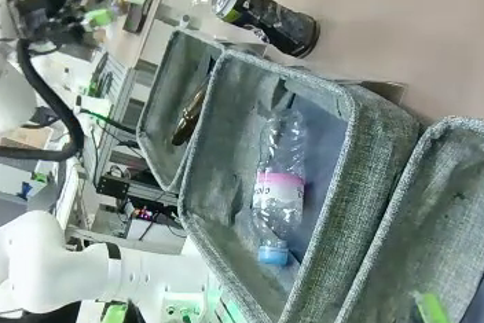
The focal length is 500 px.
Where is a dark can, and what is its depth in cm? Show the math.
Pixel: (292, 32)
Edge pixels: (257, 34), (274, 1)
Size in the image = √((274 - 257)² + (34 - 1)²) = 37 px
True size ≈ 4.6 cm
Depth = focal length · true size / size in the image = 500 · 4.6 / 37 = 62.2 cm
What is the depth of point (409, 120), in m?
0.387
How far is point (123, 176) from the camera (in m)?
2.479
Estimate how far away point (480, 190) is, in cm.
33.2
